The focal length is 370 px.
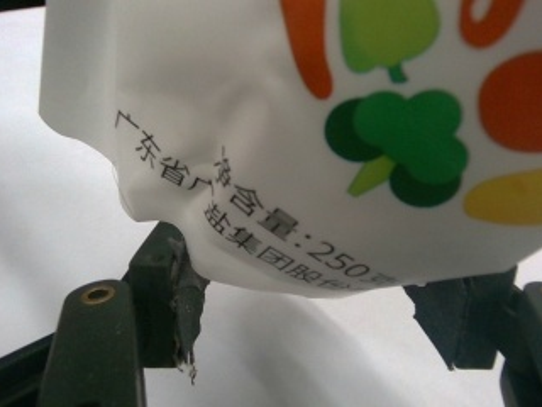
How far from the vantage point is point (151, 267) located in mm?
70

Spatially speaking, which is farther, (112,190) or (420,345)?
(112,190)

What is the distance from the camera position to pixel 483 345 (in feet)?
0.231

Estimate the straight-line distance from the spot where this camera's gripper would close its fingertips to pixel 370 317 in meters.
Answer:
0.050

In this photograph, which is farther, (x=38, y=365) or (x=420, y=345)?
(x=420, y=345)

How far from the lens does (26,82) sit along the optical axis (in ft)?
0.661

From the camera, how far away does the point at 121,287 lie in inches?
2.71

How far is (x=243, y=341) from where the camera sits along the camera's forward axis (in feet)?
0.400

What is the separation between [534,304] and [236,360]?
0.086 metres

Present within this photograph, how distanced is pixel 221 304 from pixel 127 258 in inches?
1.53

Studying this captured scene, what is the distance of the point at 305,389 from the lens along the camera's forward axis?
0.115 metres

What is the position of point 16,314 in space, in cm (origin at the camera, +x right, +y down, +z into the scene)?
(-8.1, 3.5, 11.7)

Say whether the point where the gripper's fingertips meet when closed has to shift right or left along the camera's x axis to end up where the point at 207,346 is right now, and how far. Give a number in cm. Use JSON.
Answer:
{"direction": "left", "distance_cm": 3.0}

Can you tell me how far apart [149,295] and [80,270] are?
7.4cm

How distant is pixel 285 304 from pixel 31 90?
17.7 cm

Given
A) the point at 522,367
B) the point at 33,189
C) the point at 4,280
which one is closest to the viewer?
the point at 522,367

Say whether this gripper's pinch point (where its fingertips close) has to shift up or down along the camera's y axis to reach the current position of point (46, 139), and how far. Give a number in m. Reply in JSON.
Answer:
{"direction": "up", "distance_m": 0.036}

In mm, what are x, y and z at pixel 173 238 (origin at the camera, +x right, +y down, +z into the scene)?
(-21, 7, 79)

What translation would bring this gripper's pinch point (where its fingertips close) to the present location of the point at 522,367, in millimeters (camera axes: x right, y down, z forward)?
(35, 22, -49)

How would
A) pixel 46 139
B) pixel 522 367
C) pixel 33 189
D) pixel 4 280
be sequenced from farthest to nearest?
pixel 46 139 > pixel 33 189 > pixel 4 280 > pixel 522 367

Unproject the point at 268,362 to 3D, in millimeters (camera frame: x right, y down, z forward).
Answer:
(-1, 51, 119)

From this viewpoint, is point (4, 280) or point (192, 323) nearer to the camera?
point (192, 323)

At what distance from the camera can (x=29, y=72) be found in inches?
8.22

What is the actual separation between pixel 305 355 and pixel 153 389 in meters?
0.048

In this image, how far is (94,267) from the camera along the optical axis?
132 mm

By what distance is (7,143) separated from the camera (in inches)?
6.60
